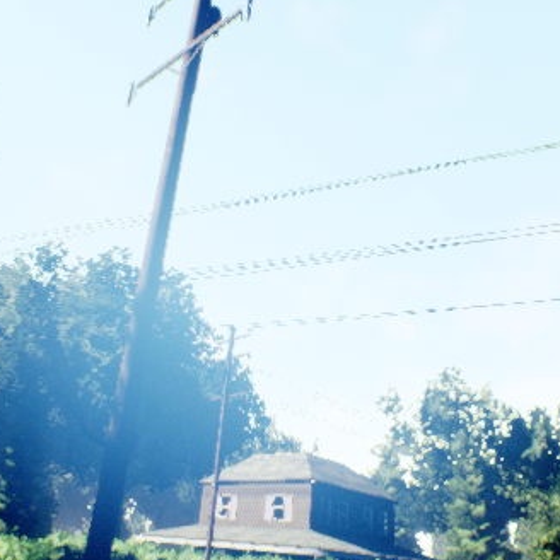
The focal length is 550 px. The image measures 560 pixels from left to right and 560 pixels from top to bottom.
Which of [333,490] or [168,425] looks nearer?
[333,490]

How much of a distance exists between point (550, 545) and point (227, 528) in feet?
100

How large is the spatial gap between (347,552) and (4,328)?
5185cm

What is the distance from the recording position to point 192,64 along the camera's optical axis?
283 inches

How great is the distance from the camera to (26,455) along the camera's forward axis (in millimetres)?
60091

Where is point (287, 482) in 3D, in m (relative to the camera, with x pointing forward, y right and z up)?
(35.73, 0.35, -13.31)

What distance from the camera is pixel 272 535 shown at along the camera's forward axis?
33355mm

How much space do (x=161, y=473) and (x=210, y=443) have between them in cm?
758

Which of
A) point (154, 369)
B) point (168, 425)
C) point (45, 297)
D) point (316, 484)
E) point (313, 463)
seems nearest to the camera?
point (316, 484)

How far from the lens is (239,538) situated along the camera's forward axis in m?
33.4

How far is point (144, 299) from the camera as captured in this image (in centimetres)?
560

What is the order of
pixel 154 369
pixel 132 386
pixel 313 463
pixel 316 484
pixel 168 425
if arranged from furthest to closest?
pixel 168 425, pixel 154 369, pixel 313 463, pixel 316 484, pixel 132 386

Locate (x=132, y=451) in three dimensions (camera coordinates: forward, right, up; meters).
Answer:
(65.06, -18.17, -20.94)

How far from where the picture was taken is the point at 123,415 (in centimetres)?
505

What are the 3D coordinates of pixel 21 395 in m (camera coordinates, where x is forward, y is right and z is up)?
(61.92, -30.45, -13.58)

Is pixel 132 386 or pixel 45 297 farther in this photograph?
pixel 45 297

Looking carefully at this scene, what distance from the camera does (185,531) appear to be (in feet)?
123

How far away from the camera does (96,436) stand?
6511cm

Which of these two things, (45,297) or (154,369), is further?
(45,297)

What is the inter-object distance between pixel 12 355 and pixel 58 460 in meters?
19.0

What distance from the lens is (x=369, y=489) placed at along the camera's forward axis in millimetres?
40223

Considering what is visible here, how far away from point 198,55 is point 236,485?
119ft

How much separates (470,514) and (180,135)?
7806 cm
